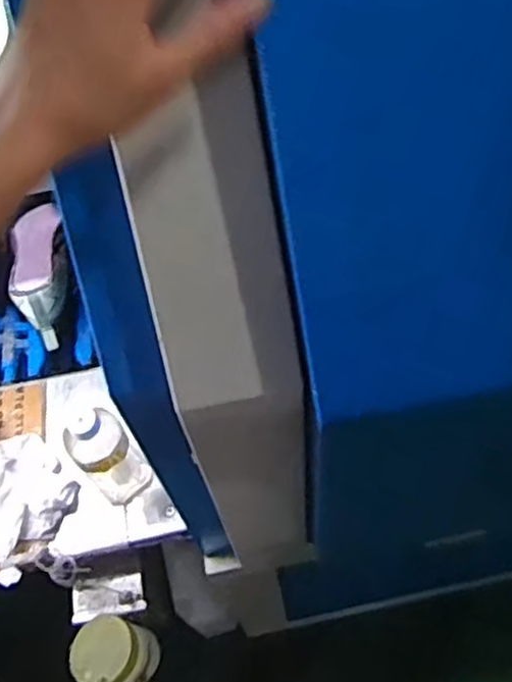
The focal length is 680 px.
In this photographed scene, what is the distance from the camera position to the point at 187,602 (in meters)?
1.259

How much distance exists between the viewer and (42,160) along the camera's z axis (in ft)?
0.932

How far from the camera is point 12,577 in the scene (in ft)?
2.649

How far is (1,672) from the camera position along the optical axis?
1106mm

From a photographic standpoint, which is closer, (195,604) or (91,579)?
(91,579)

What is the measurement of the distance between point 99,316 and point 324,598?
3.639 ft

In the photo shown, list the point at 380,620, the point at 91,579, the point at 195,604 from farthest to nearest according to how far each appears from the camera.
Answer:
the point at 380,620, the point at 195,604, the point at 91,579

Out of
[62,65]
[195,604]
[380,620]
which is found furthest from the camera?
[380,620]

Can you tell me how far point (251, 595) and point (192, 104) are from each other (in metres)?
1.089

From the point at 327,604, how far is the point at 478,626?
0.992 feet

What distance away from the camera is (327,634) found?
146.3cm

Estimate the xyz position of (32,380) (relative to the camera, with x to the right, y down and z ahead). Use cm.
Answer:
(-30.7, 5.0, 94.3)

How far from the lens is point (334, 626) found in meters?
1.473

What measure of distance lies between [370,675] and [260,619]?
1.065ft

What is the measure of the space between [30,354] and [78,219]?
0.652m

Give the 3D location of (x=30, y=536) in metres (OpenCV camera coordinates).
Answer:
(-0.263, 0.222, 0.821)

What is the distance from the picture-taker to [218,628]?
129.2 cm

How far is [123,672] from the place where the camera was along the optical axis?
2.614 feet

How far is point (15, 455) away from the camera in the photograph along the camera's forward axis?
877 mm

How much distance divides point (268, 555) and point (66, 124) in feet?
2.164

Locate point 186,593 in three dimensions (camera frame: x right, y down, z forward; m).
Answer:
(-0.124, 0.439, 1.266)

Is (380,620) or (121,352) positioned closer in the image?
(121,352)
